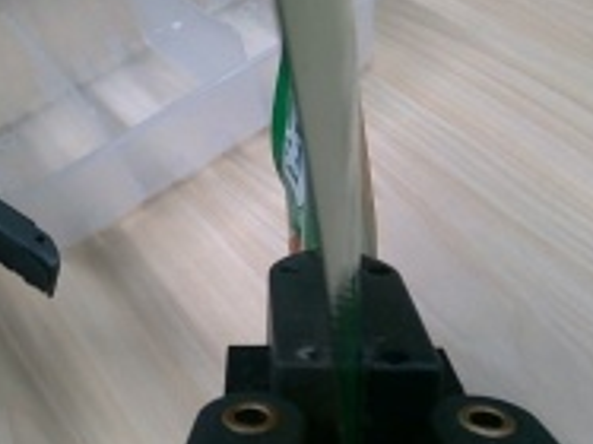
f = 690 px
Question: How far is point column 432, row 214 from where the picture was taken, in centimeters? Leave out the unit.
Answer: 31.9

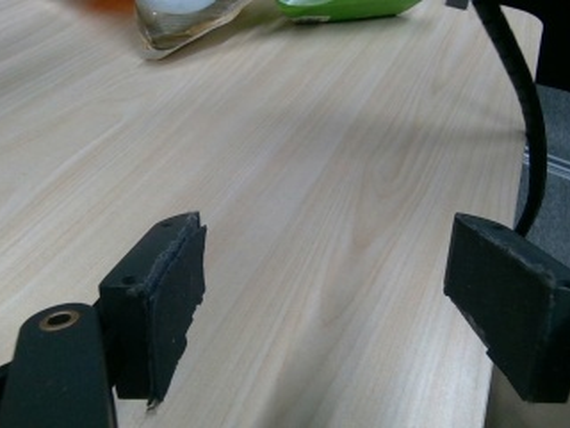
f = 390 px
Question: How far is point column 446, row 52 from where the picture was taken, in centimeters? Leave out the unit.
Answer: 31.7

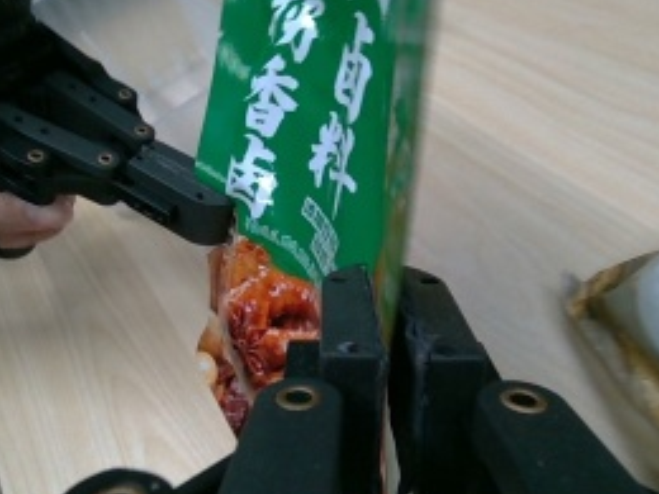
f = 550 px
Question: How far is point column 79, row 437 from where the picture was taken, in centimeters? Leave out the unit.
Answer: 25.9

